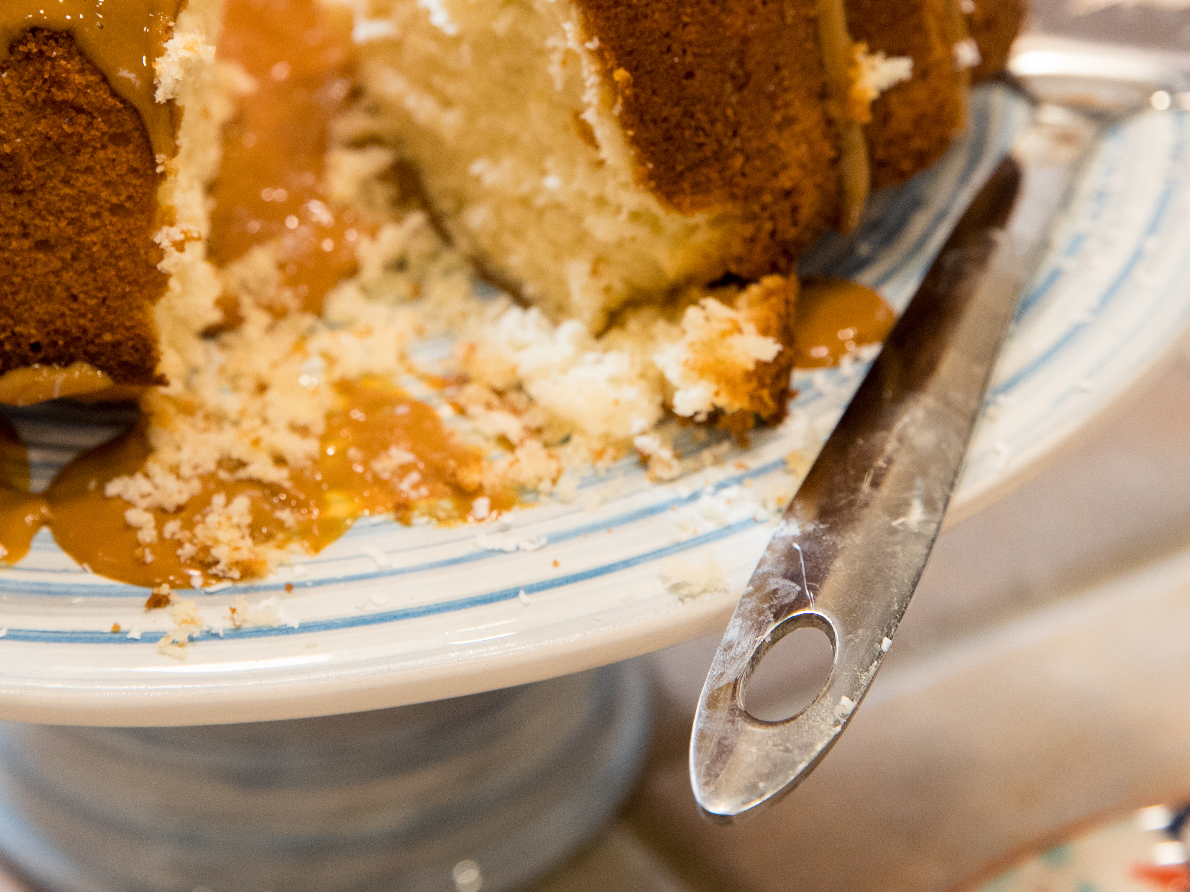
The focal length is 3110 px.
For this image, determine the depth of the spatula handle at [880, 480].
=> 43.9cm or so.
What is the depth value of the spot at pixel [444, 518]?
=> 44.6cm.
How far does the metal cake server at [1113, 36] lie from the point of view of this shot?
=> About 55.4cm from the camera.
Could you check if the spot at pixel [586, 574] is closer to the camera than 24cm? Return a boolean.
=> false
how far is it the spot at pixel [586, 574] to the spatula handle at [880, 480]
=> Roughly 4.4cm.
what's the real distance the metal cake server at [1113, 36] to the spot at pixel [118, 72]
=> Roughly 19.3cm in a straight line.
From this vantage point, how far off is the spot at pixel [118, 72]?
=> Depth: 45.1cm.
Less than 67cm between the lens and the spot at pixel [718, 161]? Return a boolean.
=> true
